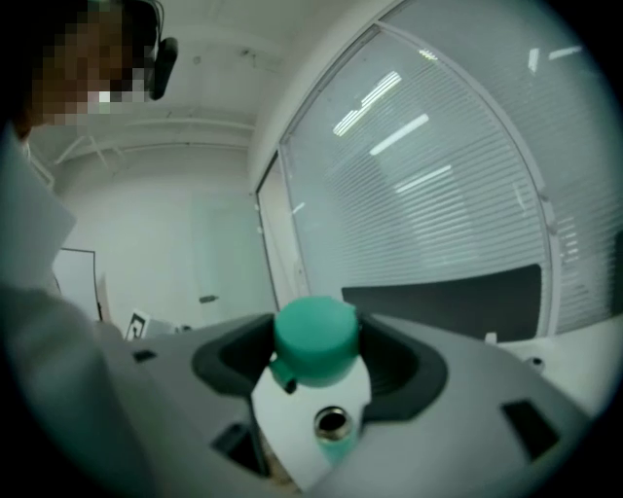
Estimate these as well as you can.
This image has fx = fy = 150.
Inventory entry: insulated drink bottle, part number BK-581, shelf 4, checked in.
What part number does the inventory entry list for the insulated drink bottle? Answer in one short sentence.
The part number listed is BK-581.
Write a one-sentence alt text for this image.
A fisheye view of a gripper holding a teal lid above an open bottle in a bright white room.
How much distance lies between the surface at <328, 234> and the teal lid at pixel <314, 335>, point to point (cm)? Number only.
80.7
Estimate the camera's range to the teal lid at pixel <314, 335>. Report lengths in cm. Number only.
7.7
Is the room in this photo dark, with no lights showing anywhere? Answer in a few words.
No, it's brightly lit.
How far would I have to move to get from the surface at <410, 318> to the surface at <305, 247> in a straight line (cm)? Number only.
79.9
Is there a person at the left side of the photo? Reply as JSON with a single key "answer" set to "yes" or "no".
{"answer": "yes"}
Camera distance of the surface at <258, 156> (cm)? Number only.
174.9
